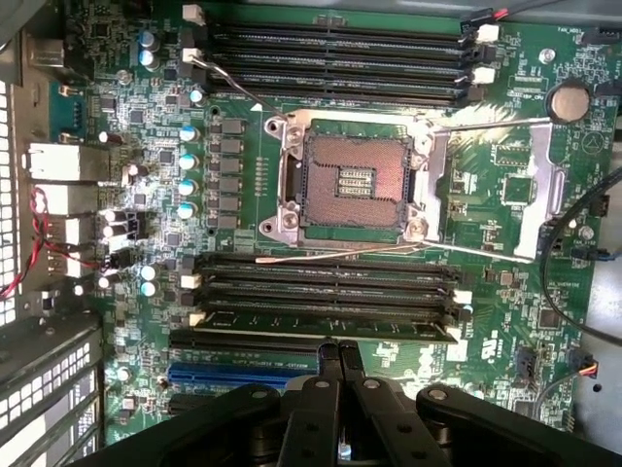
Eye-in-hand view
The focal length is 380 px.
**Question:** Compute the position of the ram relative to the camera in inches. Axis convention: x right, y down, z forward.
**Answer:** (0.3, 1.8, 8.6)

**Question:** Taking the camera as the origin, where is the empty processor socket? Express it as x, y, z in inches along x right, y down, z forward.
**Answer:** (1.0, -1.2, 8.3)

